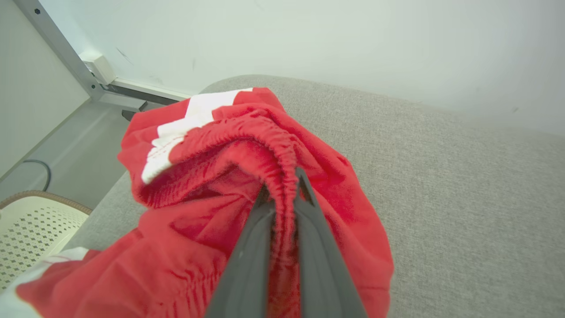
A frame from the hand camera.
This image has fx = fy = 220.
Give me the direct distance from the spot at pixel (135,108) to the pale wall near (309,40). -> 60.8 cm
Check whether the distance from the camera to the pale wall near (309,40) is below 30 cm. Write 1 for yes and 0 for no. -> 0
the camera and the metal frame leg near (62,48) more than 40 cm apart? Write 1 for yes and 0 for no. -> 1
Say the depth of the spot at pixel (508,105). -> 37.6 cm
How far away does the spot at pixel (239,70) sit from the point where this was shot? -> 50.7 cm
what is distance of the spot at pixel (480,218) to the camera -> 14.4 cm
